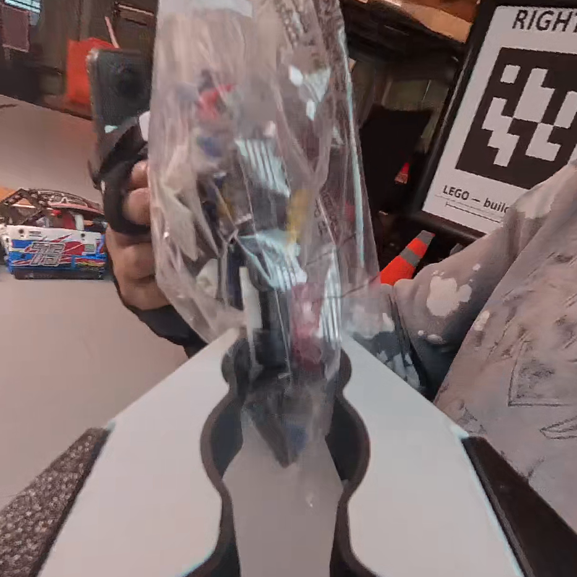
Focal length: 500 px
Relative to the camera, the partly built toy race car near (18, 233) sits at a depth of 527 millimetres.
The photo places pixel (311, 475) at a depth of 348 millimetres.
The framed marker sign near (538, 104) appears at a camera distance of 682 millimetres.
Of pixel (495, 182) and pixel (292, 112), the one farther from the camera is pixel (495, 182).
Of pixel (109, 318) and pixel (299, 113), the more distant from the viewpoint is pixel (109, 318).
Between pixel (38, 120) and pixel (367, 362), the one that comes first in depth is pixel (367, 362).
